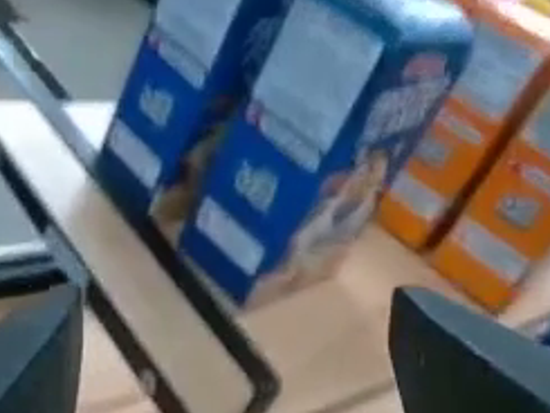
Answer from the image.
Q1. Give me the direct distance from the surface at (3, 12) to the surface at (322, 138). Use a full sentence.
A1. A straight line from the surface at (3, 12) to the surface at (322, 138) would be 282.9 centimeters long.

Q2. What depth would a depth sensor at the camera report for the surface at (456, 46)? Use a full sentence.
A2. Looking through the camera, the surface at (456, 46) is about 27.0 centimeters away.

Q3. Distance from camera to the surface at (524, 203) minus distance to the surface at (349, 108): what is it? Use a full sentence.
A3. Along the depth axis, the surface at (524, 203) lies beyond the surface at (349, 108) by 11.1 centimeters.

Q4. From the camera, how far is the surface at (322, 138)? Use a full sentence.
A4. The distance between the camera and the surface at (322, 138) comes out to 24.9 centimeters.

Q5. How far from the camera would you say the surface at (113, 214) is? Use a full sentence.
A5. The surface at (113, 214) appears at a camera distance of 29.5 centimeters.

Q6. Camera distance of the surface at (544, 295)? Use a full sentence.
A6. From the viewpoint of this photo, the surface at (544, 295) is 42.0 centimeters away.

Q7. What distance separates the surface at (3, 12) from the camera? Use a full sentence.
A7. The estimated depth of the surface at (3, 12) from the camera is 275.0 centimeters.

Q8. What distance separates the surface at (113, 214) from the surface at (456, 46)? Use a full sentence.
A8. The surface at (113, 214) and the surface at (456, 46) are 14.7 centimeters apart.

